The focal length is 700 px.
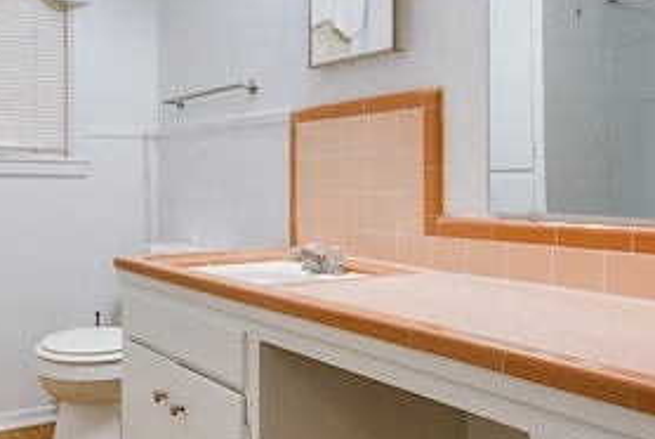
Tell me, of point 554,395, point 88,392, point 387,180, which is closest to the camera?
point 554,395

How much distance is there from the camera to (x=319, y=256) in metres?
1.78

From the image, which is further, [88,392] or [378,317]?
[88,392]

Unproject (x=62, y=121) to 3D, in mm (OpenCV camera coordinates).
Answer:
(-1098, -404, 2746)

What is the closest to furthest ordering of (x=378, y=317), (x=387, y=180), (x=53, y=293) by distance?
(x=378, y=317), (x=387, y=180), (x=53, y=293)

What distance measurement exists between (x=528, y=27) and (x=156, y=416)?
121 centimetres

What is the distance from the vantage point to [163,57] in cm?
294

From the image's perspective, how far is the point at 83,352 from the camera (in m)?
2.19

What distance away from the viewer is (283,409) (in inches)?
53.6

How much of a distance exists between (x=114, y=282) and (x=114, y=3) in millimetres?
1185

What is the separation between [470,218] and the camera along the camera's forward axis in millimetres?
1696

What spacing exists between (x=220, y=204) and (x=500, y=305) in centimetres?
147

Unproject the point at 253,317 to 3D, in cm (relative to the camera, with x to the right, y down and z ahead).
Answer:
(-15, 18, 134)

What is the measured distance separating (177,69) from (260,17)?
0.61 meters

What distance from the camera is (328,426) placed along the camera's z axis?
1.43 meters

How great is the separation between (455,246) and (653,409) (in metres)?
0.94

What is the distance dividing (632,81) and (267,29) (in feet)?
4.03

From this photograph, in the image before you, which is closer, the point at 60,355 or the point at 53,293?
the point at 60,355

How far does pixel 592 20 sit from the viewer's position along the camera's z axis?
4.93 feet

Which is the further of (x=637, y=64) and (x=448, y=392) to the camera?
(x=637, y=64)

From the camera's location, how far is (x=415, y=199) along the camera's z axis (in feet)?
5.91

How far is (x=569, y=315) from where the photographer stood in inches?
47.4

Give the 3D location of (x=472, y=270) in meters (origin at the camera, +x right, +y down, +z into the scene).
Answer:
(0.31, 0.11, 1.68)
